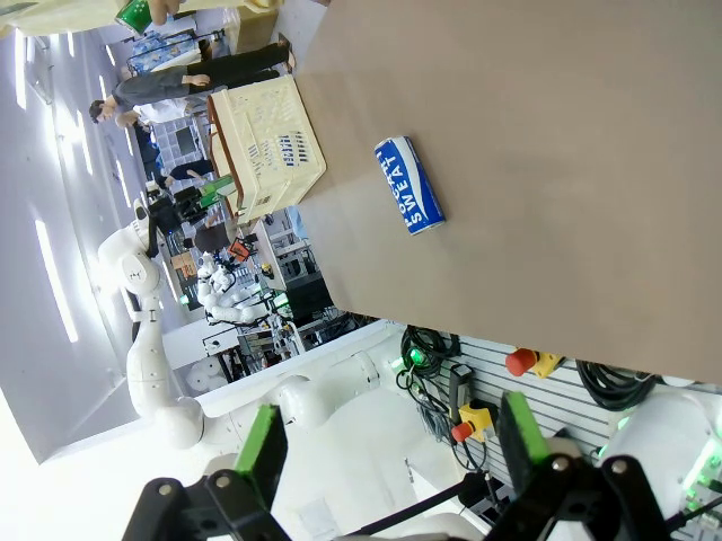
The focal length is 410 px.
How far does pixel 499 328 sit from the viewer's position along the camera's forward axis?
507 millimetres

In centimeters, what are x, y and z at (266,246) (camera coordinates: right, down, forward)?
(-66.1, -22.1, 264.8)

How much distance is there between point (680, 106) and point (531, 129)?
15.2cm

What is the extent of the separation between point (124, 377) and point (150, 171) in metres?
2.67

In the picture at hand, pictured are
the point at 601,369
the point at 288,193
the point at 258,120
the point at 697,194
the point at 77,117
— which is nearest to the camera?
the point at 697,194

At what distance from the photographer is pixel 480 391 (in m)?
0.85

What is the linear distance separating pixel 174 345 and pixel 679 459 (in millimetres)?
4302

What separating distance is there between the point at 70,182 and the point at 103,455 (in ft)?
8.07

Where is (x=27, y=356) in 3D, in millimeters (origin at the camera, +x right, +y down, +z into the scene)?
(-1864, 424, 1667)

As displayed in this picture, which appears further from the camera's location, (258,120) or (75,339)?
(75,339)

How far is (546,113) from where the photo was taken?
0.32m

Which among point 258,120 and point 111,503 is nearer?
point 258,120

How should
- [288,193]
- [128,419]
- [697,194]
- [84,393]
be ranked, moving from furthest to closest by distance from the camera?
[128,419], [84,393], [288,193], [697,194]

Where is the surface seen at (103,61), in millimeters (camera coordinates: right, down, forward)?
(-3557, -2949, 4144)

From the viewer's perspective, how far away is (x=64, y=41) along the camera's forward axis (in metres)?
2.91

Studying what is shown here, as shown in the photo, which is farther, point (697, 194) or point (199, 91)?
point (199, 91)

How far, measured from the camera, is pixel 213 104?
75.0cm

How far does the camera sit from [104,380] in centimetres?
247.3

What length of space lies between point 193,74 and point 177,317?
299.4cm

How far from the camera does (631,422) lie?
0.41m

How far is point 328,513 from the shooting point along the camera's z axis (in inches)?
70.12

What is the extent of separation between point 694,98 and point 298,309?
2756mm

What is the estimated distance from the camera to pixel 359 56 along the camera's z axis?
55.3cm
